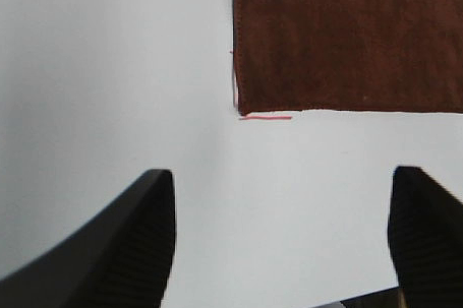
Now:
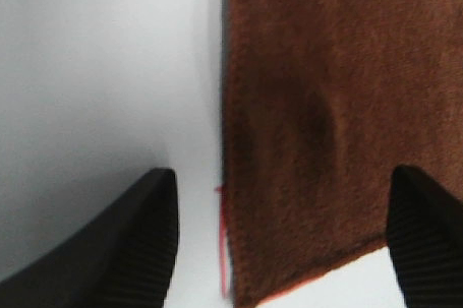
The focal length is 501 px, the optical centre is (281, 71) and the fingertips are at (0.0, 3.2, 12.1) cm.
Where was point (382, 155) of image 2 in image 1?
[322, 62]
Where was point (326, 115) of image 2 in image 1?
[286, 30]
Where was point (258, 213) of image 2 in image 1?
[251, 68]
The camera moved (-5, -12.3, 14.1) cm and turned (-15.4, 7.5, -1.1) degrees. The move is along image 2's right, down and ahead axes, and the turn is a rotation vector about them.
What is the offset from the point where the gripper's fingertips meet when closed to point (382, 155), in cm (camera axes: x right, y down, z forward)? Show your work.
Same point in image 1: (322, 62)
Lens distortion: small
Without the rotation = (322, 62) rotated by (15.4, -7.5, 1.1) degrees = (258, -77)
Parallax in y = -77 - 155 = -232 px
Pixels from centre = -77 - 71 = -148 px
Depth = (focal length * move down - pixels from centre * move ahead) / parallax = (501 * (-12.3) - (-148) * 14.1) / (-232) = (-6162.3 - (-2086.8)) / (-232) = -4075.5 / (-232) = 17.6 cm
Right of the camera = (x - centre x) * depth / focal length = (382 - 281) * 17.6 / 501 = 3.5 cm
Down from the camera = (y - centre y) * depth / focal length = (155 - 71) * 17.6 / 501 = 3.0 cm
Offset = (right, down, depth) - fingertips = (3.5, 3.0, 17.6) - (0.0, 3.2, 12.1) = (3.5, -0.2, 5.5) cm
Would the fingertips close on that exact spot? no
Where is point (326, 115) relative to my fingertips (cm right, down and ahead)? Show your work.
Same point in image 1: (286, 30)
Lens distortion: small
Without the rotation = (286, 30) rotated by (15.4, -7.5, 1.1) degrees = (220, -114)
Parallax in y = -114 - 115 = -229 px
Pixels from centre = -114 - 71 = -185 px
Depth = (focal length * move down - pixels from centre * move ahead) / parallax = (501 * (-12.3) - (-185) * 14.1) / (-229) = (-6162.3 - (-2608.5)) / (-229) = -3553.8 / (-229) = 15.5 cm
Right of the camera = (x - centre x) * depth / focal length = (326 - 281) * 15.5 / 501 = 1.4 cm
Down from the camera = (y - centre y) * depth / focal length = (115 - 71) * 15.5 / 501 = 1.4 cm
Offset = (right, down, depth) - fingertips = (1.4, 1.4, 15.5) - (0.0, 3.2, 12.1) = (1.4, -1.8, 3.4) cm
Would the fingertips close on that exact spot? no
